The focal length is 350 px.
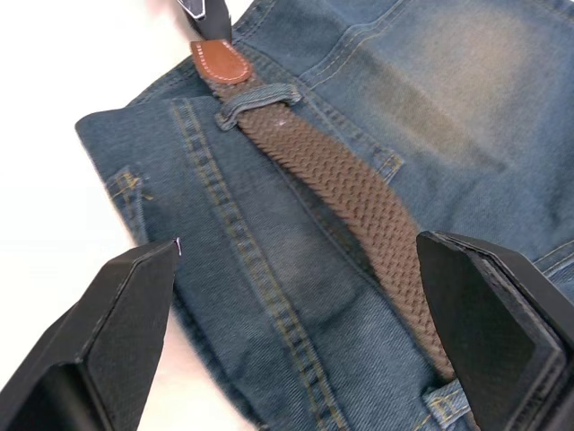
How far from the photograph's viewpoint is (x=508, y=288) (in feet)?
0.211

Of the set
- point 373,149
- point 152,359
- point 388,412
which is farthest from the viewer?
point 373,149

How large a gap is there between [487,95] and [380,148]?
9.3 cm

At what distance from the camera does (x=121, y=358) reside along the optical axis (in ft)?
0.216

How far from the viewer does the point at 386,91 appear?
0.221m

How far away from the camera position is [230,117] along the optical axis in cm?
19.1

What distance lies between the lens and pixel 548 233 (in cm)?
19.6

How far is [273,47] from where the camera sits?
22.4cm

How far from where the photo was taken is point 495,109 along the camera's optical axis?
231 millimetres

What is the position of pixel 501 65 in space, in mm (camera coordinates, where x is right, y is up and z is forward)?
(149, 101, 240)

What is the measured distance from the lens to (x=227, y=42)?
208 millimetres

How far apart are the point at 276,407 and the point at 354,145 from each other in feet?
0.459

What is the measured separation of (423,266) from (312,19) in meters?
0.196

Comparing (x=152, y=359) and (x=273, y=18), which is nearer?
(x=152, y=359)

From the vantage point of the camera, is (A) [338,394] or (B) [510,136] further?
(B) [510,136]

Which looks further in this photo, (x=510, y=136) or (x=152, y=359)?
(x=510, y=136)

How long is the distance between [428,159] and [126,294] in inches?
7.42

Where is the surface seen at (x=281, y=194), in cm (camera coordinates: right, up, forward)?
(-0.3, 0.9, 18.4)

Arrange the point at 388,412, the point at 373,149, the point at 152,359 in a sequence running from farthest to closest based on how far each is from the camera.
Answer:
the point at 373,149 > the point at 388,412 > the point at 152,359

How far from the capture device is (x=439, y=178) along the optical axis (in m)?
0.205

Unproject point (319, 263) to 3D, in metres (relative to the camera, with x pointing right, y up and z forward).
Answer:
(0.016, -0.025, 0.173)

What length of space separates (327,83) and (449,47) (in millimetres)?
94

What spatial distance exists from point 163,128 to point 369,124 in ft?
0.388
